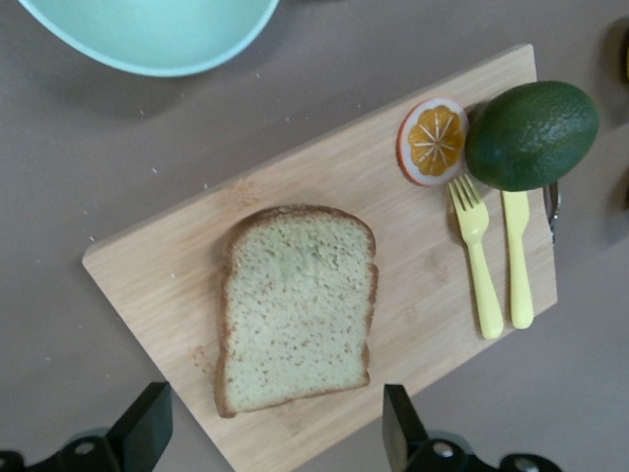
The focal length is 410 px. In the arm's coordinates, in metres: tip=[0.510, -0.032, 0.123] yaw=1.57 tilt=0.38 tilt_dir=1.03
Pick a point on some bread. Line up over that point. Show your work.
Bread: at (299, 284)
Going straight down, the gripper lands at: (234, 299)
Gap right in the image ≈ 0.043 m
Gap up in the image ≈ 0.003 m
Image right, in the arm's axes = (cos(yaw), sin(yaw)) = (cos(1.57), sin(1.57)) = (0.001, 1.000)
Image up, in the arm's axes = (-sin(yaw), cos(yaw)) = (-1.000, 0.001)
Move = gap right · image right + gap up · image up = 0.043 · (0.001, 1.000) + 0.003 · (-1.000, 0.001) = (-0.003, 0.043) m
New position = tip + move = (0.510, -0.032) + (-0.003, 0.043) = (0.507, 0.011) m
Length of the move = √((-0.003)² + 0.043²) = 0.043 m
Lined up before the move (within 0.02 m)? 0.043 ≥ 0.02, so no
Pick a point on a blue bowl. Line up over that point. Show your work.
Blue bowl: at (146, 34)
Going straight down, the gripper lands at: (234, 299)
Gap right in the image ≈ -0.034 m
Gap up in the image ≈ 0.147 m
Image right, in the arm's axes = (cos(yaw), sin(yaw)) = (cos(1.57), sin(1.57)) = (0.001, 1.000)
Image up, in the arm's axes = (-sin(yaw), cos(yaw)) = (-1.000, 0.001)
Move = gap right · image right + gap up · image up = -0.034 · (0.001, 1.000) + 0.147 · (-1.000, 0.001) = (-0.147, -0.034) m
New position = tip + move = (0.510, -0.032) + (-0.147, -0.034) = (0.363, -0.066) m
Length of the move = √((-0.147)² + (-0.034)²) = 0.151 m
Lined up before the move (within 0.02 m)? 0.151 ≥ 0.02, so no
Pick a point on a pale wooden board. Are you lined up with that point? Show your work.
Pale wooden board: at (155, 271)
Going straight down, the gripper lands at: (234, 299)
Gap right in the image ≈ -0.044 m
Gap up in the image ≈ 0.021 m
Image right, in the arm's axes = (cos(yaw), sin(yaw)) = (cos(1.57), sin(1.57)) = (0.001, 1.000)
Image up, in the arm's axes = (-sin(yaw), cos(yaw)) = (-1.000, 0.001)
Move = gap right · image right + gap up · image up = -0.044 · (0.001, 1.000) + 0.021 · (-1.000, 0.001) = (-0.021, -0.044) m
New position = tip + move = (0.510, -0.032) + (-0.021, -0.044) = (0.489, -0.076) m
Length of the move = √((-0.021)² + (-0.044)²) = 0.049 m
Lined up (within 0.02 m)? 0.049 ≥ 0.02, so no
